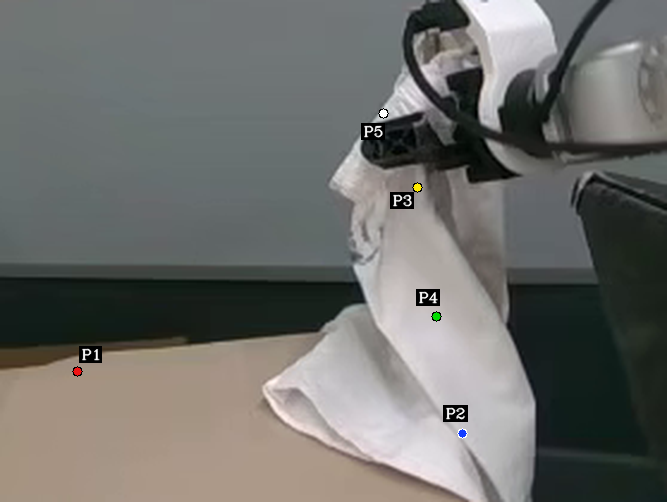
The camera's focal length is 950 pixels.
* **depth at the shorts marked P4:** 0.588 metres
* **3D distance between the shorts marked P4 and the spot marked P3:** 0.080 metres
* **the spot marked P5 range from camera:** 0.560 metres
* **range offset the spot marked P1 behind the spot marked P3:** 0.125 metres
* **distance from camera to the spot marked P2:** 0.562 metres
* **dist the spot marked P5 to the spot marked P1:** 0.311 metres
